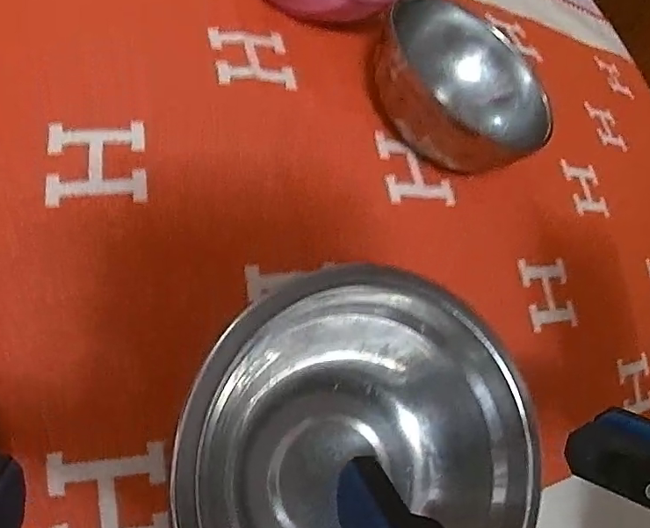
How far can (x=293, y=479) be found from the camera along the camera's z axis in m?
0.21

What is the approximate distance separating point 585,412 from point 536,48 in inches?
12.71

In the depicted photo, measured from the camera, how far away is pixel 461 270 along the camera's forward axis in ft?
0.97

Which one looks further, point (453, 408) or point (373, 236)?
point (373, 236)

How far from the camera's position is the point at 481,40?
1.018 feet

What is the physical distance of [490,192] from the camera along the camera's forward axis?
33.3 cm

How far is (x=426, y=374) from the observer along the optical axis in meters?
0.23

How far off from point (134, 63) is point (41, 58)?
0.162ft

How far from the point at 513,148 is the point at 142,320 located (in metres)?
0.20

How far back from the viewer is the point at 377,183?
0.29m

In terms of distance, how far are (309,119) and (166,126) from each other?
0.08m

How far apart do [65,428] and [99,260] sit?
0.236 feet

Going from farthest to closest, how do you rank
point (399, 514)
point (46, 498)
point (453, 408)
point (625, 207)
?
point (625, 207) → point (453, 408) → point (46, 498) → point (399, 514)

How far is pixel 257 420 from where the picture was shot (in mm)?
213

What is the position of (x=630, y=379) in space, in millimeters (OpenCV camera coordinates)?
(225, 72, 338)

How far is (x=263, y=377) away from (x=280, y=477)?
44mm

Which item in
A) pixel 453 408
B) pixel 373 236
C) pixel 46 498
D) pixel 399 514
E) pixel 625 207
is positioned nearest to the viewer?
pixel 399 514

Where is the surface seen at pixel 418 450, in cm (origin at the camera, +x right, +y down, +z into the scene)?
(4.5, 8.1, 23.3)

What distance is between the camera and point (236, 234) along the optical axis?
24.4cm

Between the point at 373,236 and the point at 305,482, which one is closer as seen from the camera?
the point at 305,482

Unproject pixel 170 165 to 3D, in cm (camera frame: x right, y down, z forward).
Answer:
(-7.0, -4.7, 24.4)

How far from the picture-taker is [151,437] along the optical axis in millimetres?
194
